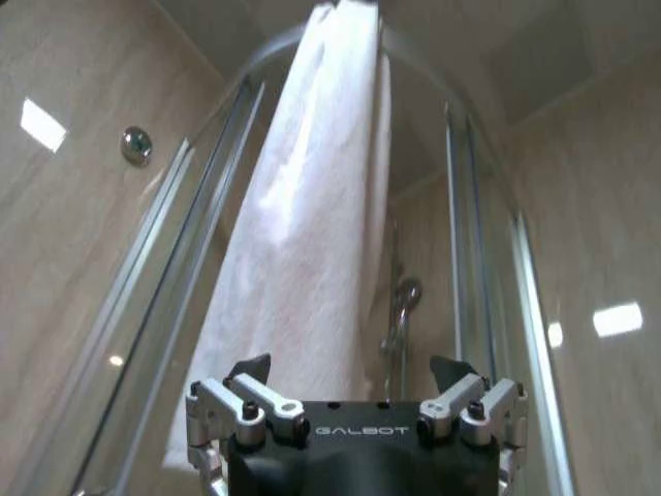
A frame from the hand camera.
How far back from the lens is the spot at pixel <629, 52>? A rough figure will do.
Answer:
115 cm.
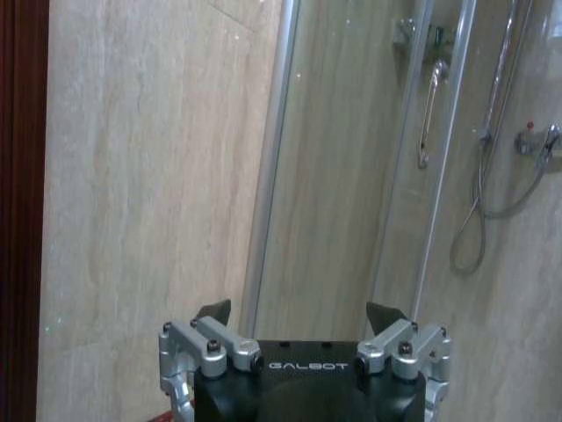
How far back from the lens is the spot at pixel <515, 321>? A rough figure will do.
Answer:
104 cm.
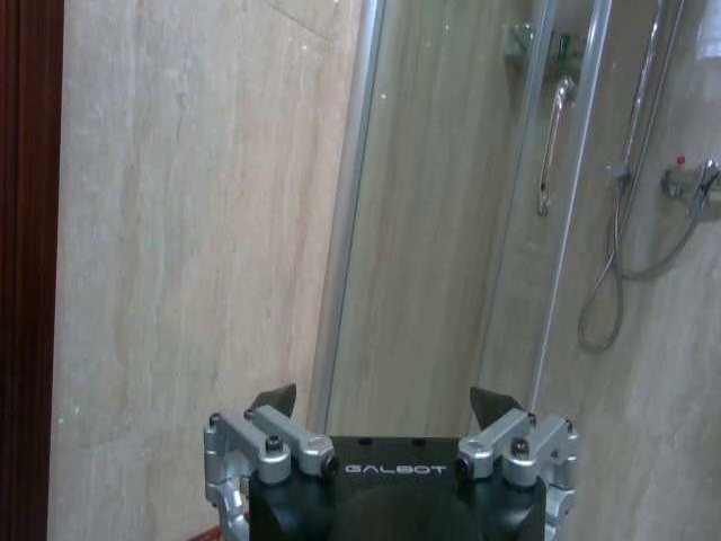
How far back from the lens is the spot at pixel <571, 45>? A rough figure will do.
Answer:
54 cm.
